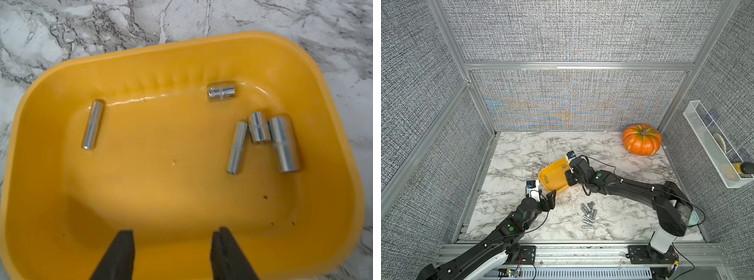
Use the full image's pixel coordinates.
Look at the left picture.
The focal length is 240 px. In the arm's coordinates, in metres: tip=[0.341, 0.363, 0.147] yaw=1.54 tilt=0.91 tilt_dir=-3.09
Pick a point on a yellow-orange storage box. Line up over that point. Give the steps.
Yellow-orange storage box: at (21, 158)
Spot straight below the gripper: (189, 236)
Offset right in the picture: about -0.129 m
Offset up in the picture: about 0.050 m
Picture right, in the arm's axes = (cos(yaw), sin(yaw)) = (cos(1.54), sin(1.54)) = (0.031, 1.000)
Picture up, in the arm's axes = (-sin(yaw), cos(yaw)) = (-1.000, 0.031)
Move = offset right * picture right + offset up * picture up = -0.129 * (0.031, 1.000) + 0.050 * (-1.000, 0.031) = (-0.054, -0.127) m
Goal = tip + move = (0.341, 0.363) + (-0.054, -0.127) = (0.287, 0.236) m
Distance to move = sqrt((-0.054)^2 + (-0.127)^2) = 0.138 m
Lined up already (within 0.02 m)? 0.138 >= 0.02, so no
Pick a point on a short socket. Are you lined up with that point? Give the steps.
Short socket: at (222, 92)
Spot straight below the gripper: (189, 236)
Offset right in the picture: about 0.034 m
Offset up in the picture: about 0.119 m
Picture right, in the arm's axes = (cos(yaw), sin(yaw)) = (cos(1.54), sin(1.54)) = (0.031, 1.000)
Picture up, in the arm's axes = (-sin(yaw), cos(yaw)) = (-1.000, 0.031)
Move = offset right * picture right + offset up * picture up = 0.034 * (0.031, 1.000) + 0.119 * (-1.000, 0.031) = (-0.118, 0.038) m
Goal = tip + move = (0.341, 0.363) + (-0.118, 0.038) = (0.223, 0.401) m
Distance to move = sqrt((-0.118)^2 + 0.038^2) = 0.124 m
Lined up (within 0.02 m)? 0.124 >= 0.02, so no
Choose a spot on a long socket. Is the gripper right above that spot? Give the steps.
Long socket: at (92, 129)
Spot straight below the gripper: (189, 236)
Offset right in the picture: about -0.094 m
Offset up in the picture: about 0.088 m
Picture right, in the arm's axes = (cos(yaw), sin(yaw)) = (cos(1.54), sin(1.54)) = (0.031, 1.000)
Picture up, in the arm's axes = (-sin(yaw), cos(yaw)) = (-1.000, 0.031)
Move = offset right * picture right + offset up * picture up = -0.094 * (0.031, 1.000) + 0.088 * (-1.000, 0.031) = (-0.091, -0.091) m
Goal = tip + move = (0.341, 0.363) + (-0.091, -0.091) = (0.250, 0.272) m
Distance to move = sqrt((-0.091)^2 + (-0.091)^2) = 0.129 m
Lined up (within 0.02 m)? 0.129 >= 0.02, so no
